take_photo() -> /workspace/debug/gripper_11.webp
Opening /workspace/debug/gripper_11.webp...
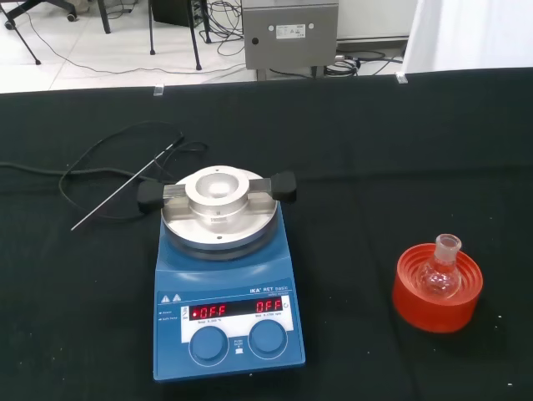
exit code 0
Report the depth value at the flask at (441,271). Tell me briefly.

About 0.57 metres from the camera.

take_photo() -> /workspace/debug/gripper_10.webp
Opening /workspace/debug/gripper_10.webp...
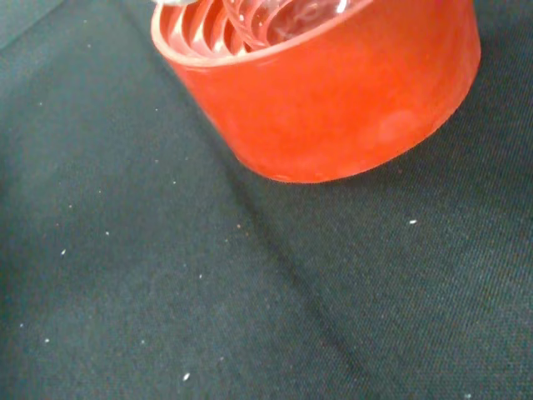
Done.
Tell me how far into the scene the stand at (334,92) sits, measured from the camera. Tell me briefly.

It's about 0.13 metres away.

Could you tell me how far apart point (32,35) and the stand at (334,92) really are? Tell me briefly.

Just about 0.30 metres.

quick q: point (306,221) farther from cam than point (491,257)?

Yes

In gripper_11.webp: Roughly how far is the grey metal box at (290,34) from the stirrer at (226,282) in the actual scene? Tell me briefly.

Close to 1.92 metres.

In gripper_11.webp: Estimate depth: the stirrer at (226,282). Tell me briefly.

I'd say 0.58 metres.

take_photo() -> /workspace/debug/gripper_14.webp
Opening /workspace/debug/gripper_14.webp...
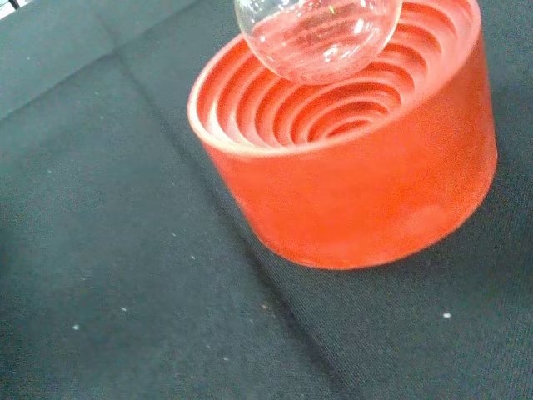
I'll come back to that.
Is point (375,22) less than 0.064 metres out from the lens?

No

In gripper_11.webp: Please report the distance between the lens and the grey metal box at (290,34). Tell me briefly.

Depth: 2.29 metres.

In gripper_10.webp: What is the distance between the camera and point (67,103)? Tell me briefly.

0.27 metres from the camera.

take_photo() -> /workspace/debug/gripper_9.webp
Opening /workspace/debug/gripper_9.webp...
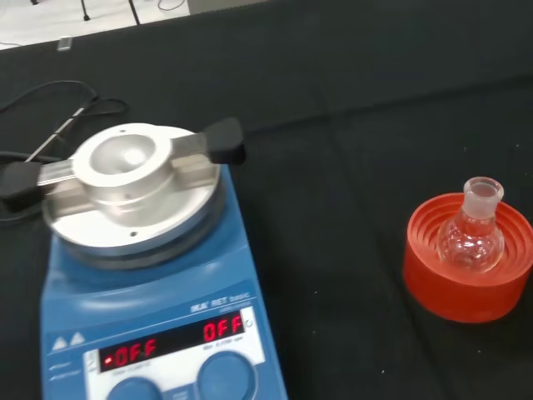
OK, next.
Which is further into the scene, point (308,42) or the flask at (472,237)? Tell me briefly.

Farther: point (308,42)

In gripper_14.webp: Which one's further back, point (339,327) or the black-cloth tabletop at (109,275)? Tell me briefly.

The black-cloth tabletop at (109,275) is the more distant one.

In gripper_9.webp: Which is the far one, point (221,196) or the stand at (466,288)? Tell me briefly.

Point (221,196) is farther.

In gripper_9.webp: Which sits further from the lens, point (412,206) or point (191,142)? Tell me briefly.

Point (412,206) is the farther one.

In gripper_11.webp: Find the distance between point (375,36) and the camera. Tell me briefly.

It's roughly 2.88 metres from the lens.

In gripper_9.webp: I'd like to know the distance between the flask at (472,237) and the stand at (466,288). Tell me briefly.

The distance is about 0.04 metres.

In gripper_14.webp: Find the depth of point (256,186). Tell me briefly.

It's about 0.15 metres away.

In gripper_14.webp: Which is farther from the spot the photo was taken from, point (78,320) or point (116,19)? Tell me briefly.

That's point (116,19).

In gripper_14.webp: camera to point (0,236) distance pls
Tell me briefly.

Its depth is about 0.25 metres.

